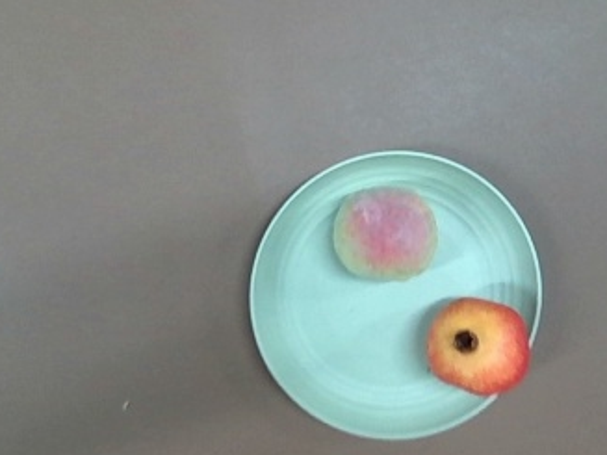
Question: Is a right pan the correct fix for the apple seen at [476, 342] being off-centre? Return JSON.
Answer: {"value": "yes"}

Question: Which vertical line of a 3x3 composition grid lies farther from the apple: right or left? Return JSON.
Answer: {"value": "left"}

